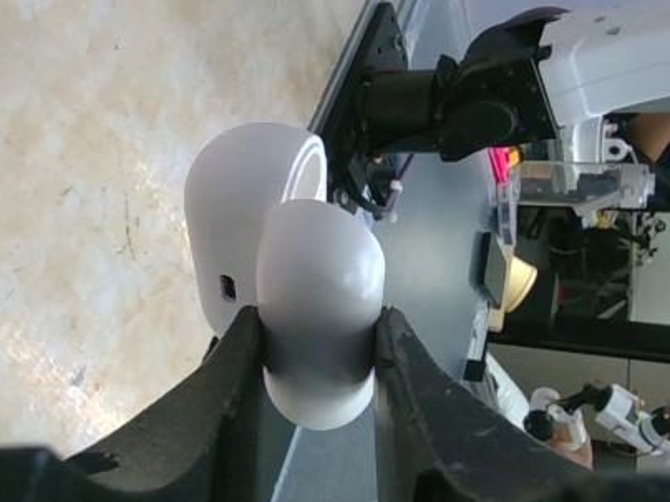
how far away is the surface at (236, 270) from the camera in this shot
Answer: approx. 14.5 centimetres
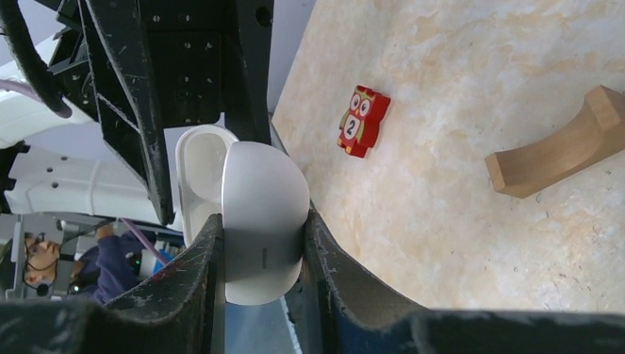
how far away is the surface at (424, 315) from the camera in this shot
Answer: approx. 3.4 centimetres
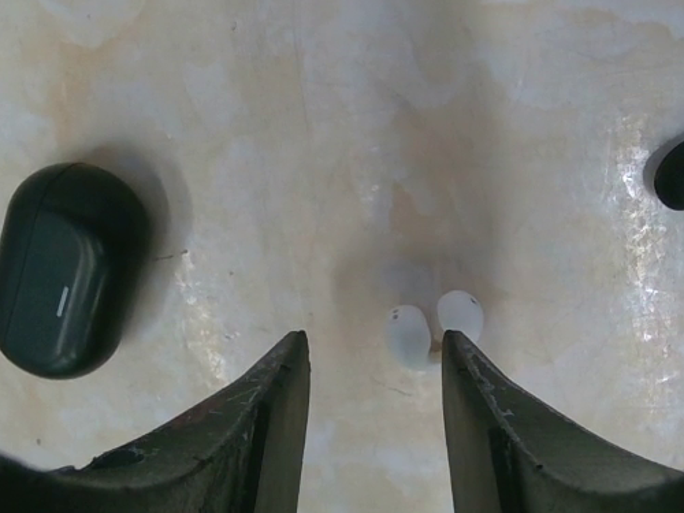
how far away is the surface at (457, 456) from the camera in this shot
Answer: approx. 11.1 centimetres
